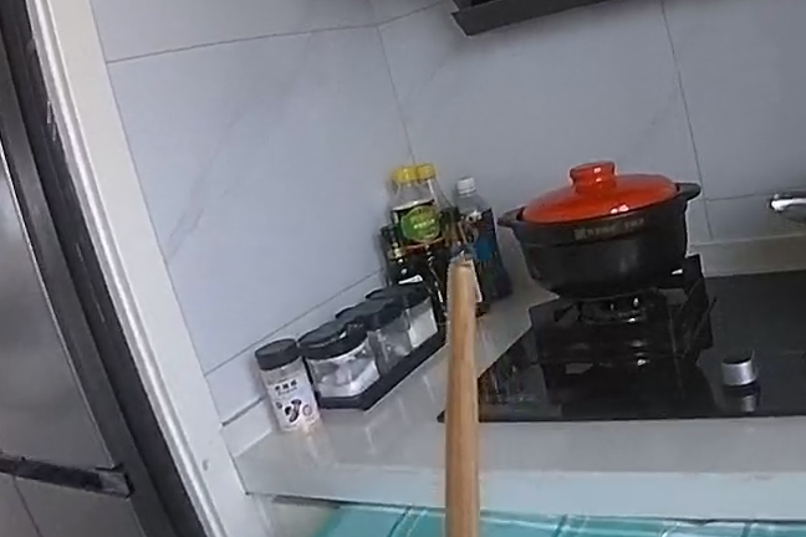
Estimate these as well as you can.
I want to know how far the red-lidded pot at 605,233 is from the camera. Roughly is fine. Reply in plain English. Looking through the camera, the red-lidded pot at 605,233 is about 83 cm away.
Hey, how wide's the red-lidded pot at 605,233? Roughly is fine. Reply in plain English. The red-lidded pot at 605,233 is roughly 21 cm across.
